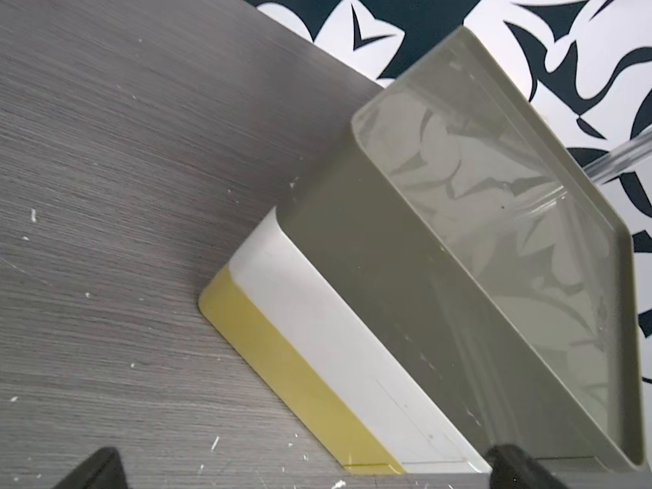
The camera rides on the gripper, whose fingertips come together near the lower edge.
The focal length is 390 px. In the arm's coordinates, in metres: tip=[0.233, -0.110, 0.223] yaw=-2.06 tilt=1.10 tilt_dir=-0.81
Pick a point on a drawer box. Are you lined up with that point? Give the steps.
Drawer box: pixel (396, 277)
Going straight down, the gripper lands at: (134, 487)
Offset right in the picture ~ 0.069 m
Offset up in the picture ~ 0.080 m
Picture right, in the arm's axes = (cos(yaw), sin(yaw)) = (cos(-2.06), sin(-2.06)) = (-0.470, -0.883)
Picture up, in the arm's axes = (-sin(yaw), cos(yaw)) = (0.883, -0.470)
Move = offset right * picture right + offset up * picture up = 0.069 * (-0.470, -0.883) + 0.080 * (0.883, -0.470) = (0.038, -0.099) m
Goal = tip + move = (0.233, -0.110) + (0.038, -0.099) = (0.271, -0.209) m
Length of the move = sqrt(0.038**2 + (-0.099)**2) = 0.106 m
Lined up (within 0.02 m)? 0.106 >= 0.02, so no
